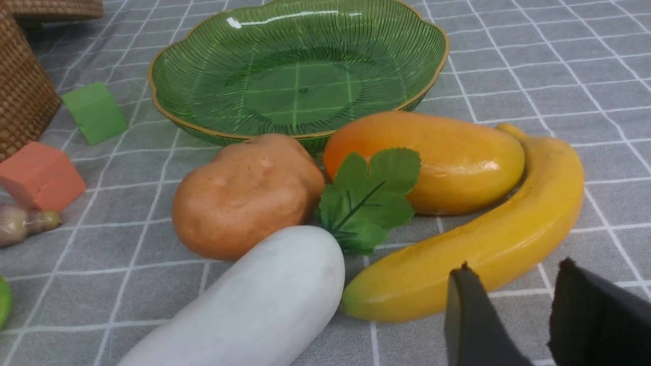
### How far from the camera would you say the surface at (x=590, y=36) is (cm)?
Somewhere near 44.0 centimetres.

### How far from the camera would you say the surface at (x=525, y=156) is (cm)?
Somewhere near 28.6 centimetres.

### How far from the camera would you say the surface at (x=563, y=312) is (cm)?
Somewhere near 10.1 centimetres.

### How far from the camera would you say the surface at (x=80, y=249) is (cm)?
Somewhere near 30.0 centimetres.

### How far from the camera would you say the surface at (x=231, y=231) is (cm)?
Somewhere near 24.0 centimetres.

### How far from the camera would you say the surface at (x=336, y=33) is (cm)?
Somewhere near 46.7 centimetres.

